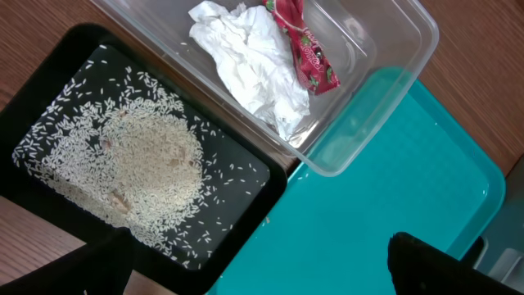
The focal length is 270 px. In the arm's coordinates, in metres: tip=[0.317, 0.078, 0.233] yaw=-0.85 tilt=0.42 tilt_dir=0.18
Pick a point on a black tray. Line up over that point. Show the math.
Black tray: pixel (49, 91)
Spot straight below the gripper: (219, 156)
Error right in the image ≈ -0.178 m
Error up in the image ≈ 0.074 m
Image right, in the arm's axes = (cos(yaw), sin(yaw)) = (cos(-0.85), sin(-0.85)) = (0.660, -0.751)
Image up, in the arm's axes = (-sin(yaw), cos(yaw)) = (0.751, 0.660)
Move = error right × image right + error up × image up = -0.178 × (0.660, -0.751) + 0.074 × (0.751, 0.660) = (-0.062, 0.183) m
Target = tip + move = (0.317, 0.078) + (-0.062, 0.183) = (0.255, 0.261) m
Distance to move = √((-0.062)² + 0.183²) = 0.193 m
Lined up before the move (within 0.02 m)? 0.193 ≥ 0.02, so no
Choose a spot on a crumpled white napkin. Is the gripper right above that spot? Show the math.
Crumpled white napkin: pixel (250, 69)
Spot straight below the gripper: (219, 156)
Error right in the image ≈ 0.032 m
Error up in the image ≈ 0.101 m
Image right, in the arm's axes = (cos(yaw), sin(yaw)) = (cos(-0.85), sin(-0.85)) = (0.660, -0.751)
Image up, in the arm's axes = (-sin(yaw), cos(yaw)) = (0.751, 0.660)
Move = error right × image right + error up × image up = 0.032 × (0.660, -0.751) + 0.101 × (0.751, 0.660) = (0.097, 0.043) m
Target = tip + move = (0.317, 0.078) + (0.097, 0.043) = (0.414, 0.121) m
Distance to move = √(0.097² + 0.043²) = 0.106 m
Lined up (within 0.02 m)? 0.106 ≥ 0.02, so no
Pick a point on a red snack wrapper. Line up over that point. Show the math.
Red snack wrapper: pixel (304, 49)
Spot straight below the gripper: (219, 156)
Error right in the image ≈ 0.087 m
Error up in the image ≈ 0.120 m
Image right, in the arm's axes = (cos(yaw), sin(yaw)) = (cos(-0.85), sin(-0.85)) = (0.660, -0.751)
Image up, in the arm's axes = (-sin(yaw), cos(yaw)) = (0.751, 0.660)
Move = error right × image right + error up × image up = 0.087 × (0.660, -0.751) + 0.120 × (0.751, 0.660) = (0.148, 0.014) m
Target = tip + move = (0.317, 0.078) + (0.148, 0.014) = (0.465, 0.092) m
Distance to move = √(0.148² + 0.014²) = 0.149 m
Lined up before the move (within 0.02 m)? 0.149 ≥ 0.02, so no
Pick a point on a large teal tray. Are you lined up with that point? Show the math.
Large teal tray: pixel (393, 188)
Spot straight below the gripper: (219, 156)
Error right in the image ≈ 0.248 m
Error up in the image ≈ -0.051 m
Image right, in the arm's axes = (cos(yaw), sin(yaw)) = (cos(-0.85), sin(-0.85)) = (0.660, -0.751)
Image up, in the arm's axes = (-sin(yaw), cos(yaw)) = (0.751, 0.660)
Move = error right × image right + error up × image up = 0.248 × (0.660, -0.751) + (-0.051) × (0.751, 0.660) = (0.125, -0.220) m
Target = tip + move = (0.317, 0.078) + (0.125, -0.220) = (0.442, -0.142) m
Distance to move = √(0.125² + (-0.220)²) = 0.253 m
Lined up (within 0.02 m)? 0.253 ≥ 0.02, so no
